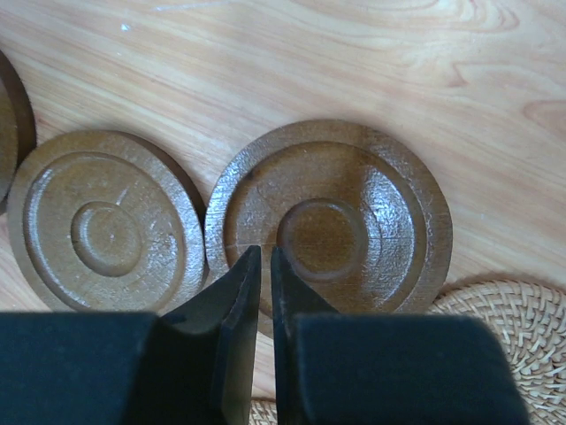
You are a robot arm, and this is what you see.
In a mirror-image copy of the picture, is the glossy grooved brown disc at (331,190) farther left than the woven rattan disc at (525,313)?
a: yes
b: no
b
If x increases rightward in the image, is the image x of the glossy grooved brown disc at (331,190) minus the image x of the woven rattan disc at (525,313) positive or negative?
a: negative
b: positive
a
